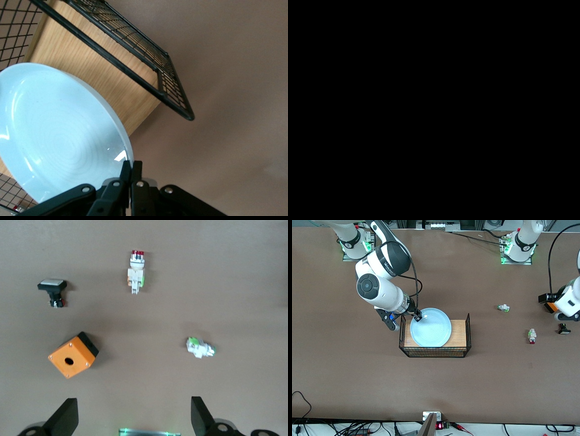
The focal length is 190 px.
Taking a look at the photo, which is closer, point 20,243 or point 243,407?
point 20,243

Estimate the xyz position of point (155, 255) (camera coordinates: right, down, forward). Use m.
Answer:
(0.023, -0.147, 0.392)

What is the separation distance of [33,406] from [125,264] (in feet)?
1.77

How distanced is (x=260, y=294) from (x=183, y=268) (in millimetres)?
173

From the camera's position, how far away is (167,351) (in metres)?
0.48

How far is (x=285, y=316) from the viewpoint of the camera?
0.41 meters

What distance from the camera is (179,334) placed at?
45.8cm

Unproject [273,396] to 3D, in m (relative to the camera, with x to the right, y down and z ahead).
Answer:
(0.347, 0.185, 0.501)

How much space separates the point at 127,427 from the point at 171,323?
1.262 feet

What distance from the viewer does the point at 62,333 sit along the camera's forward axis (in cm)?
49.3

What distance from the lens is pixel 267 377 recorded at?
18.87 inches

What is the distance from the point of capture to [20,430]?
0.68 meters

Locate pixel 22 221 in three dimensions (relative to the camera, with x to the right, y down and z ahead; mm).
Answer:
(-247, -217, 394)

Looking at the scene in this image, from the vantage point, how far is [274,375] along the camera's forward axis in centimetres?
47.4

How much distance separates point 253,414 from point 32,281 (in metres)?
0.67

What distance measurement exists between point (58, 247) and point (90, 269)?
0.255 ft

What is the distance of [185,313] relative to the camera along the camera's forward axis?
435 mm

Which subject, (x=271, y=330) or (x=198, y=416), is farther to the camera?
(x=271, y=330)

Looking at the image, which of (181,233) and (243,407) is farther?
(243,407)

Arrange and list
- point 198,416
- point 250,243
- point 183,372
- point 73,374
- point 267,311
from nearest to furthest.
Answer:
point 198,416 → point 250,243 → point 267,311 → point 73,374 → point 183,372

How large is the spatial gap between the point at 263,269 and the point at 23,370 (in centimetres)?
66.5

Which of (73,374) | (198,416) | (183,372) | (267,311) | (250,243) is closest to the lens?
(198,416)

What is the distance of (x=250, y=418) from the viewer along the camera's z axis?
0.54m
